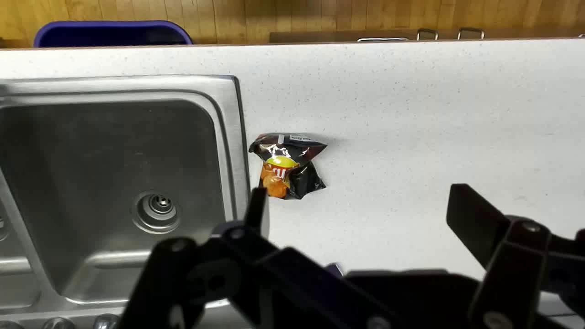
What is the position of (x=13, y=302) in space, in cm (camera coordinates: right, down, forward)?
(-60.2, 29.3, 71.8)

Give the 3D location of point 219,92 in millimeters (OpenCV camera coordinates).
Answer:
(-115, -113, 516)

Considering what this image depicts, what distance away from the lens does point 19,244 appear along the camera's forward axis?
61.8 cm

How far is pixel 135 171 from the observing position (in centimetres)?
71.1

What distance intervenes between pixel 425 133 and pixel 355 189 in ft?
0.511

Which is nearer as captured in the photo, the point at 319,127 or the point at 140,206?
the point at 319,127

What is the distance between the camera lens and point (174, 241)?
0.108 meters

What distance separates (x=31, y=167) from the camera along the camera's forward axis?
2.042 ft

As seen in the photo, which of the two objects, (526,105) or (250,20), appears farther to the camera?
(250,20)

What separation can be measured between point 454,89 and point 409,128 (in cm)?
9.2

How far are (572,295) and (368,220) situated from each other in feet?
1.765

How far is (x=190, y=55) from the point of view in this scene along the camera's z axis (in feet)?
1.634

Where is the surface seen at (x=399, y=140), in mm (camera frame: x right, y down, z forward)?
(180, -44, 577)

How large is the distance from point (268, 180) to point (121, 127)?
33.3 centimetres

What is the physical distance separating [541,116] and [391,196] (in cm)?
28.3

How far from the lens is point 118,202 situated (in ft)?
2.428

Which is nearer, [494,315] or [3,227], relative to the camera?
[494,315]

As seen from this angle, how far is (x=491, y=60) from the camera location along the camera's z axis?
1.728 ft

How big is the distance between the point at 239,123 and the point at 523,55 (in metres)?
0.460

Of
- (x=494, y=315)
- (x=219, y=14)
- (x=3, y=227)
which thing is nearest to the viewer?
(x=494, y=315)

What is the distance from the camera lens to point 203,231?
78.2 cm

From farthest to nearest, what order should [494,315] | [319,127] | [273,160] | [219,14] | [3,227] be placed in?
[219,14]
[3,227]
[319,127]
[273,160]
[494,315]

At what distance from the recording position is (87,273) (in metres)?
0.750
